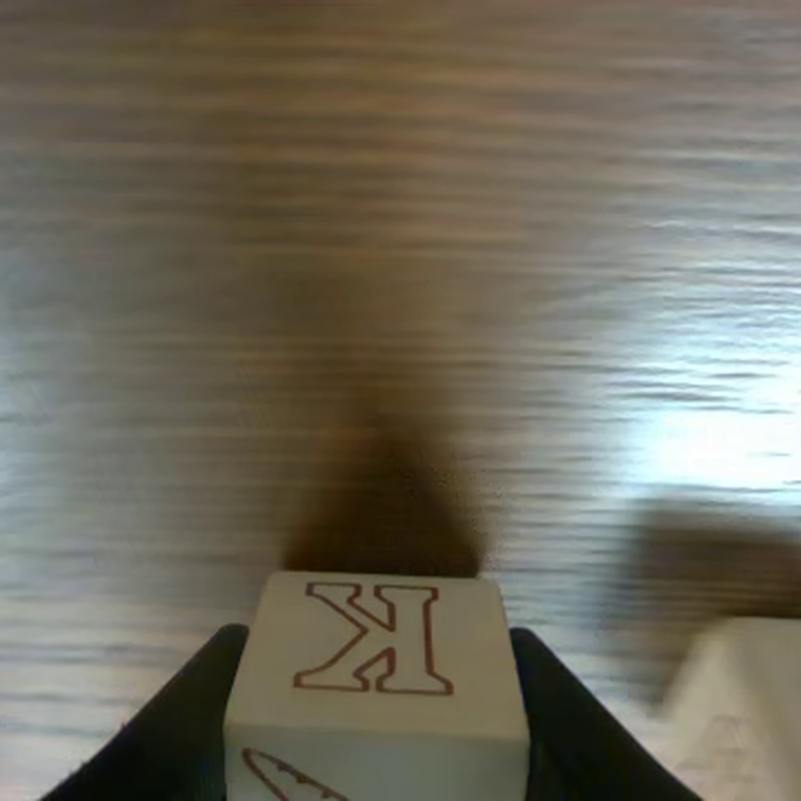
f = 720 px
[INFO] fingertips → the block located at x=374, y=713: 2.3 cm.
